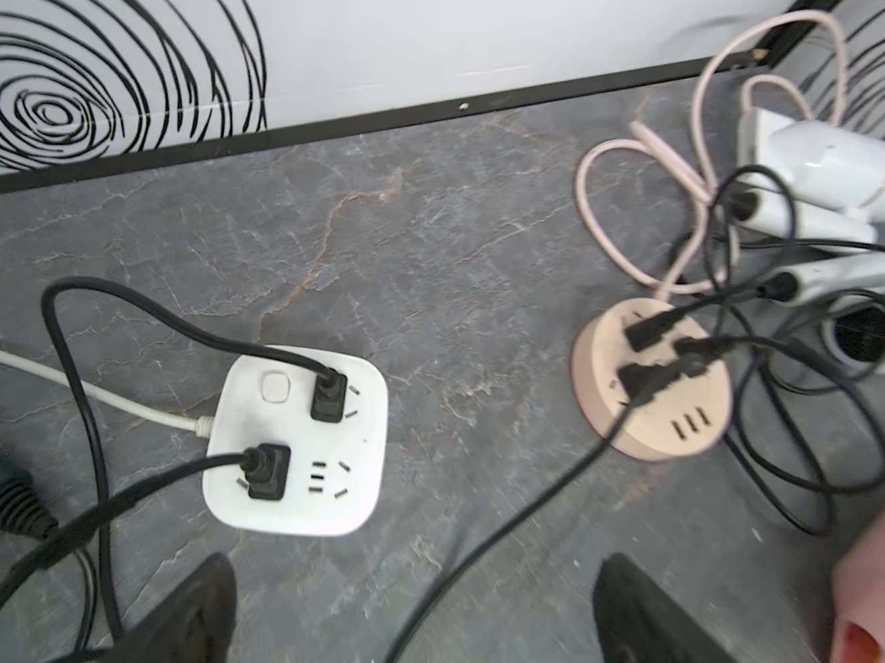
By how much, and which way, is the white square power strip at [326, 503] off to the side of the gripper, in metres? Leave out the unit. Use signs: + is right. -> -0.051
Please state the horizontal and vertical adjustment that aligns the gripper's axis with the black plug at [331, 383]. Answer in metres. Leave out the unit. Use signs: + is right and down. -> [-0.050, 0.062]
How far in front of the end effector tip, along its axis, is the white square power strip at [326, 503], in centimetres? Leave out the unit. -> 11.6
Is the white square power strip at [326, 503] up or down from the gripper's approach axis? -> down
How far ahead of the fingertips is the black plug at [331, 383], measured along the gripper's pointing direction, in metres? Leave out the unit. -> 0.152
